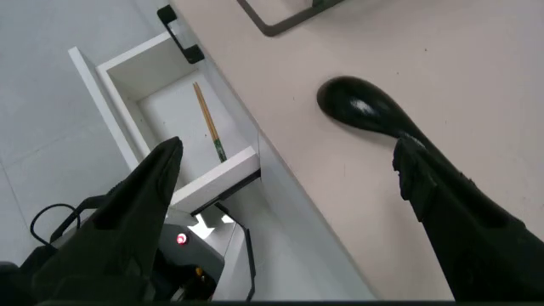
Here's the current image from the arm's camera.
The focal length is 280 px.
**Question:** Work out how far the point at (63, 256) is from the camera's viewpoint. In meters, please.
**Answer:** 0.067 m.

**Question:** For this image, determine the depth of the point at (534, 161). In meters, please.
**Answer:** 0.215 m.

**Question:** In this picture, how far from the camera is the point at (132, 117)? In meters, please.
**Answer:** 0.534 m.

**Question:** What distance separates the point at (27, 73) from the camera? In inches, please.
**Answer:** 44.1 in.

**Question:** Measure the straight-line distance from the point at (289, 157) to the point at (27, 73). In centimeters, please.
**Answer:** 139.0 cm.

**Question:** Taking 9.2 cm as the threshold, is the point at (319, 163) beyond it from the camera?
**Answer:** Yes.

